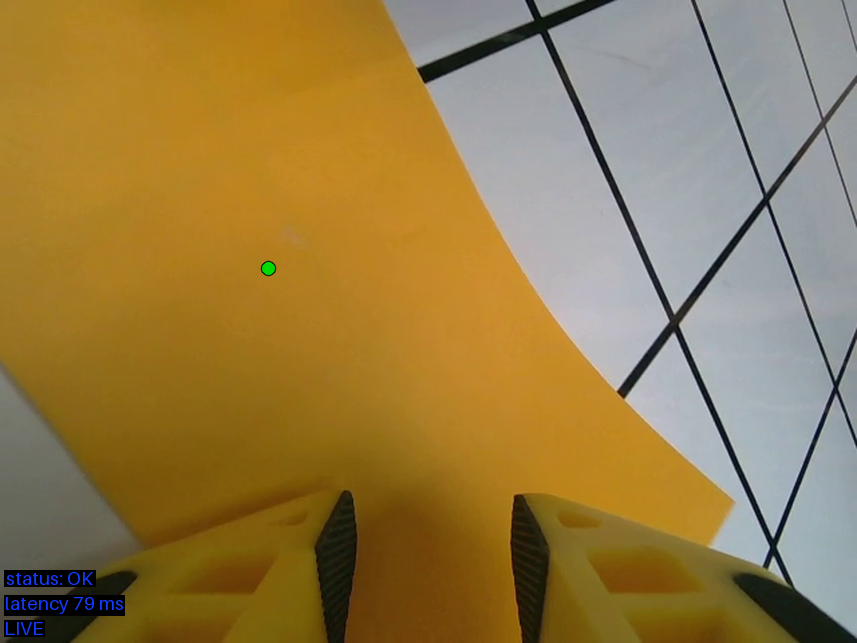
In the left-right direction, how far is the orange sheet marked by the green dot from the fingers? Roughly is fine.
3 centimetres left
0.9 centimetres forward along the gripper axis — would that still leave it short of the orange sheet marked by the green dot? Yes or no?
yes
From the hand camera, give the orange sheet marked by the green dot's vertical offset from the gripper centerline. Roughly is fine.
4 centimetres up
